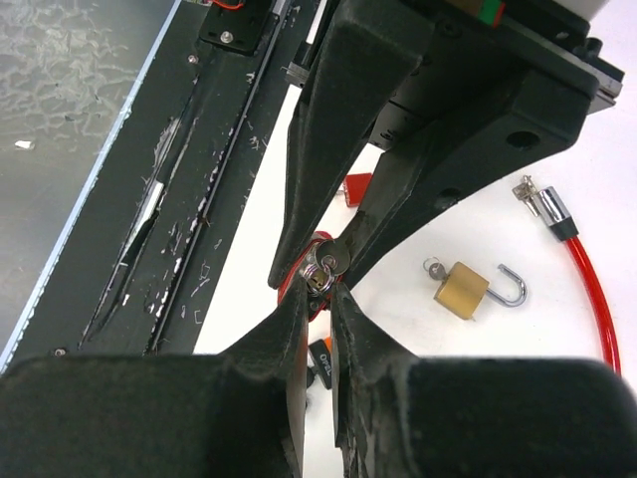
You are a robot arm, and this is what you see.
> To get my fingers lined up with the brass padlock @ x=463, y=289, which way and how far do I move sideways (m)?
0.146 m right
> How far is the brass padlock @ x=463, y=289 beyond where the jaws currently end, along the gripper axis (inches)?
5.5 in
